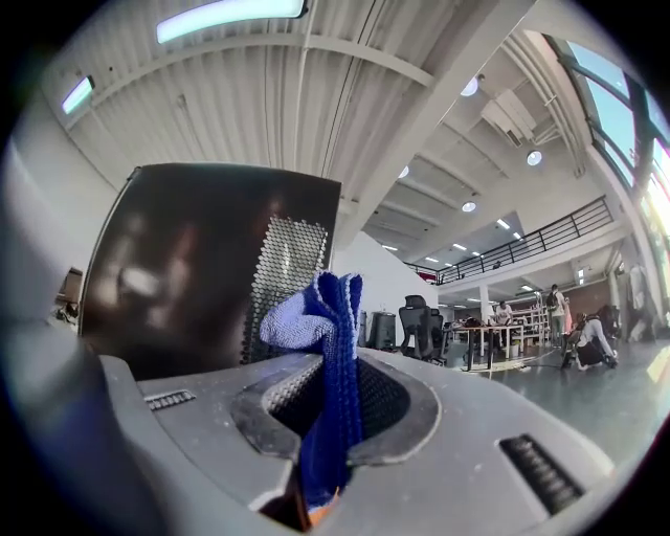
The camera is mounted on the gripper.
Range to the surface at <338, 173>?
198.8 centimeters
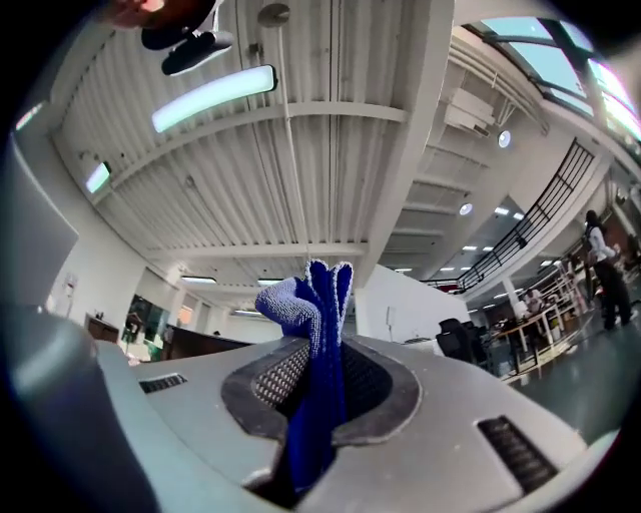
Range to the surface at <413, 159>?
115.5 centimeters
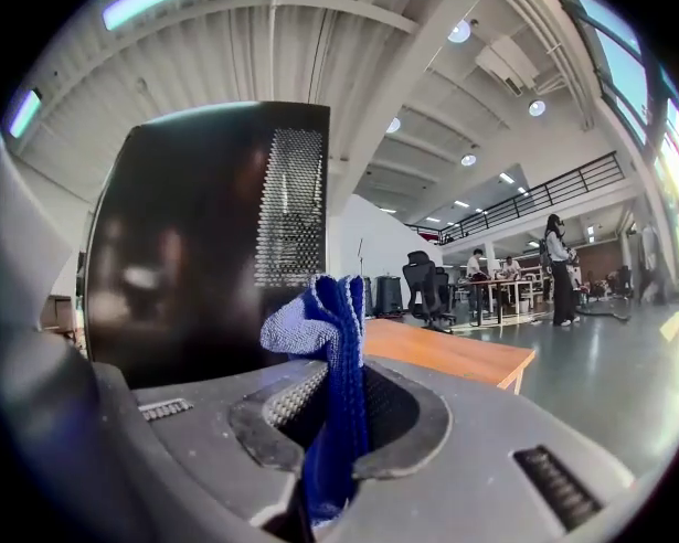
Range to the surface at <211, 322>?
12.8 centimeters
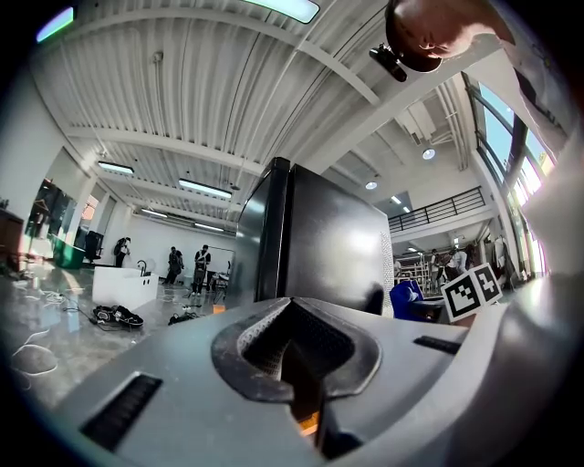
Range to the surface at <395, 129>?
293.3 centimeters
